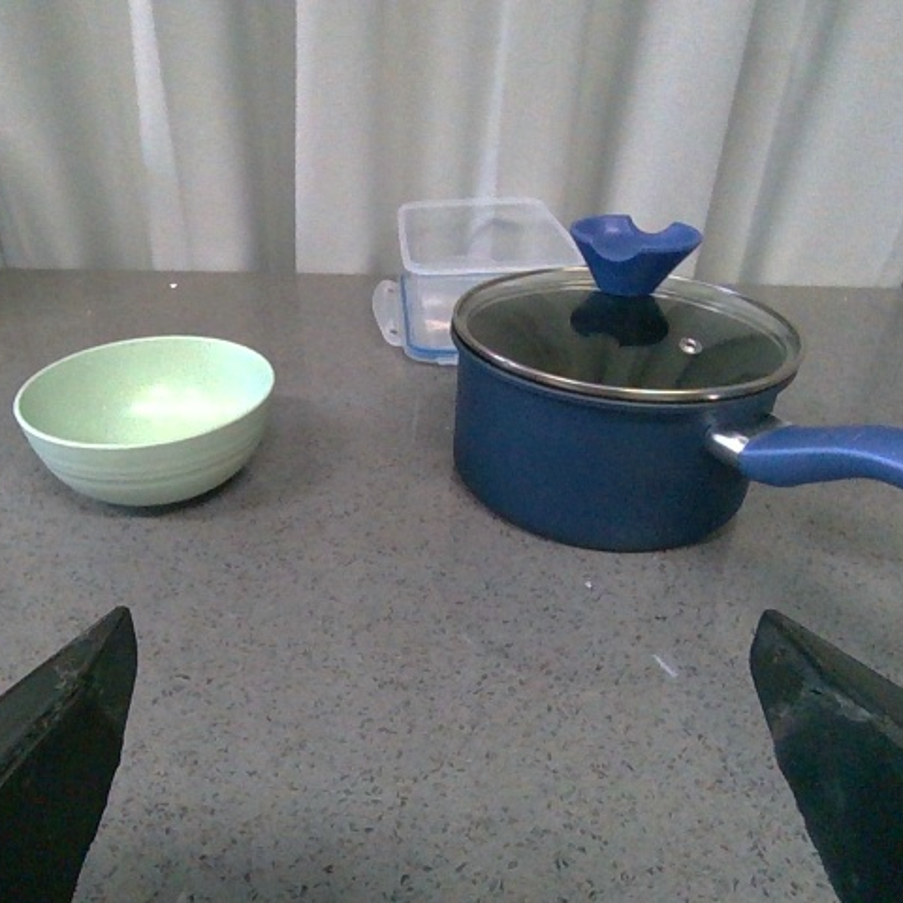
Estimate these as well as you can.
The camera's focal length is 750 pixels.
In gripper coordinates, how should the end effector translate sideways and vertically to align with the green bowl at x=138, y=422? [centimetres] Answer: 14.5 cm left; 13.2 cm down.
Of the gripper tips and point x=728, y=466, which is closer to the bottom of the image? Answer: The gripper tips.
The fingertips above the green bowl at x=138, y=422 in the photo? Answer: No.
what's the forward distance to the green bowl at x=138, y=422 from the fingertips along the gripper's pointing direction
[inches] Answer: 12.5 in.
